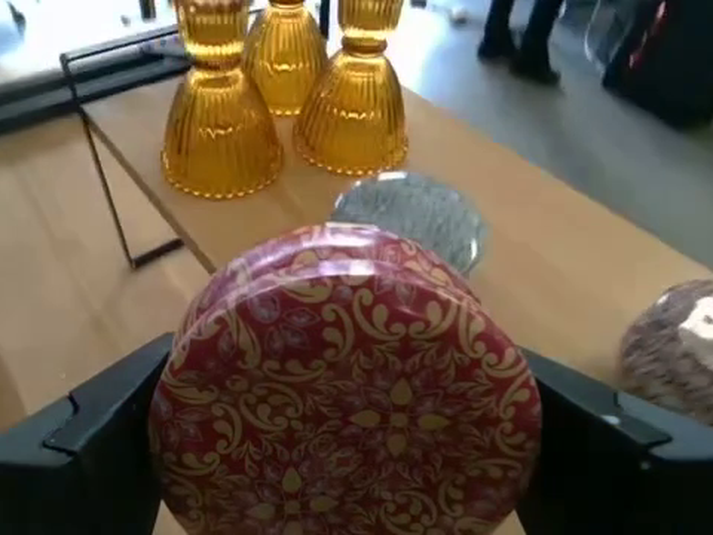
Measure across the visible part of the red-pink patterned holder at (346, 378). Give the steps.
Physical size ≈ 5.5 cm
Edge pixels: (161, 378), (532, 378)
Size in pixels = 532 - 161 = 371 px
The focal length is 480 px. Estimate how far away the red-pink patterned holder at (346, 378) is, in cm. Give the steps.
Distance = focal length * physical size / size in pixels = 480 * 5.5 / 371 = 7.1 cm
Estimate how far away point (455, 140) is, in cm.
29.7
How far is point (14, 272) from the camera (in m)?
0.403
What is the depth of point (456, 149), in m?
0.291
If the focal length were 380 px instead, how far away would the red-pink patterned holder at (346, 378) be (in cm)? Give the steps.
Distance = focal length * physical size / size in pixels = 380 * 5.5 / 371 = 5.6 cm
